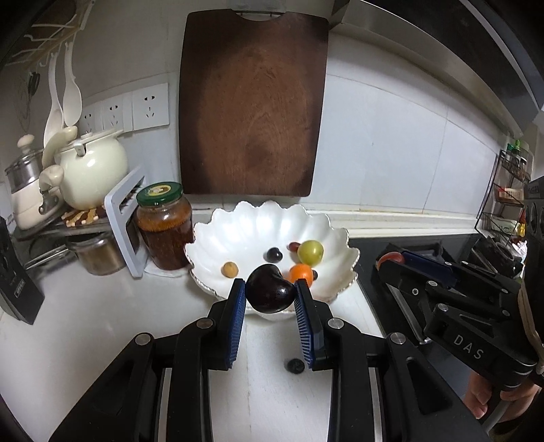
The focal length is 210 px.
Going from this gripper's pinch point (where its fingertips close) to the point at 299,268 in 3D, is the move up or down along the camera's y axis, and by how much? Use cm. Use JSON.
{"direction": "down", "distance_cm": 2.3}

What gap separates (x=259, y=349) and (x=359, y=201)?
1.366 ft

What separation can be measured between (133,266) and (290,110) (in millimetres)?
390

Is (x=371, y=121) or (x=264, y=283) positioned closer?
(x=264, y=283)

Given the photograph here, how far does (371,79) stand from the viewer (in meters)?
0.323

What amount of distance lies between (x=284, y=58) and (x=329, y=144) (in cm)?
20.5

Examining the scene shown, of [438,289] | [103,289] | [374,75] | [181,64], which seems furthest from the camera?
[374,75]

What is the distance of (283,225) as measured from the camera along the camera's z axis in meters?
0.457

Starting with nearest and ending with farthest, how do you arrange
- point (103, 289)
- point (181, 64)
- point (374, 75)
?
point (181, 64), point (103, 289), point (374, 75)

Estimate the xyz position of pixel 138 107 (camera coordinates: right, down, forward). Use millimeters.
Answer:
(-267, -252, 310)

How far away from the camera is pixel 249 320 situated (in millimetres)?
289

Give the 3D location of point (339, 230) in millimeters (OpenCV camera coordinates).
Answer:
(134, -1, 387)

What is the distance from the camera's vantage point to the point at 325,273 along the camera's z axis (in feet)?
1.168

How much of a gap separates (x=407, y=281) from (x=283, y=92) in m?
0.353

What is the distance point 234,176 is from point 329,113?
236mm

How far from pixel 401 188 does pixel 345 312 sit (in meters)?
0.388

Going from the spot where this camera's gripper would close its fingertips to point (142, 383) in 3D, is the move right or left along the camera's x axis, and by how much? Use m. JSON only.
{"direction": "left", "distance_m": 0.039}

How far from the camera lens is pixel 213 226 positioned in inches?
15.37

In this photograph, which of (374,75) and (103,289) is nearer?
(103,289)

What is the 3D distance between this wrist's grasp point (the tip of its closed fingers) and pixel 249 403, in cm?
17.8

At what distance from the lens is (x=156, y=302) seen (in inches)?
11.60

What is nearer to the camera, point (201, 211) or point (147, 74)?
point (147, 74)

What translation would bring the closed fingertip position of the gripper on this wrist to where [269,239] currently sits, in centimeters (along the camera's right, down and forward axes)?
(0.1, -1.5, 31.2)

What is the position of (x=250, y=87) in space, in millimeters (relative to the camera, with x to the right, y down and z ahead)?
(-33, -253, 308)

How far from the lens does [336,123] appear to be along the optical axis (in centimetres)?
38.3

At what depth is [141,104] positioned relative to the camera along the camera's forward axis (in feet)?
1.009

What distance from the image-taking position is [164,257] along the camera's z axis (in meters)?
0.332
